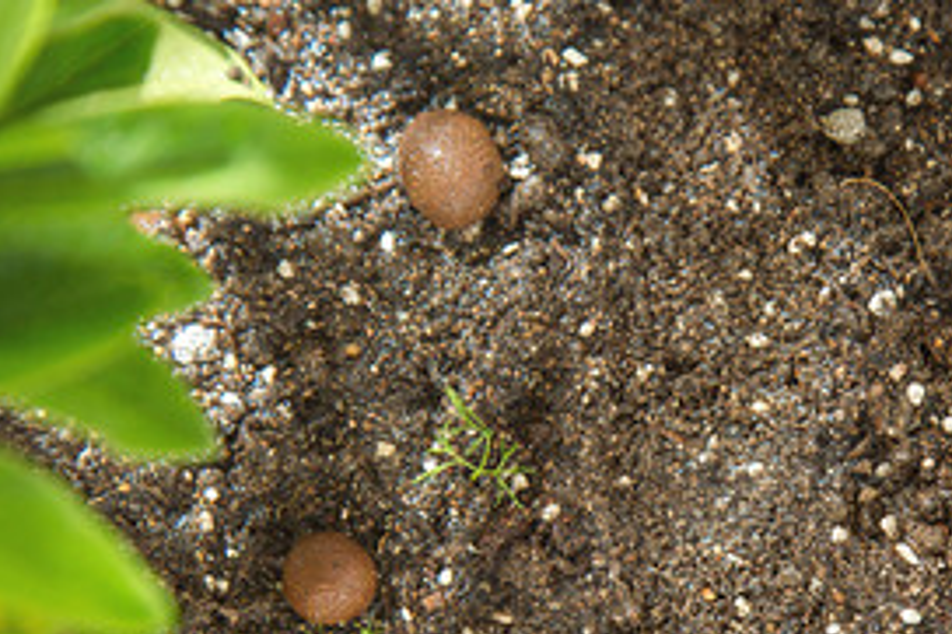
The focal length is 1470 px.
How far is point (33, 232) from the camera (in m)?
0.162
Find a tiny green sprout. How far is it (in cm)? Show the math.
Location: (474, 450)
Edge pixels: (442, 425), (519, 488)
Apparent size = sqrt((519 - 442)^2 + (488 - 425)^2) = 99 px
Real size ≈ 2.0 cm
Distance from the camera = focal length * real size / apparent size = 1470 * 2.0 / 99 = 29.7 cm
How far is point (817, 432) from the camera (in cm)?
29.0
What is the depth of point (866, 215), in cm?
29.4
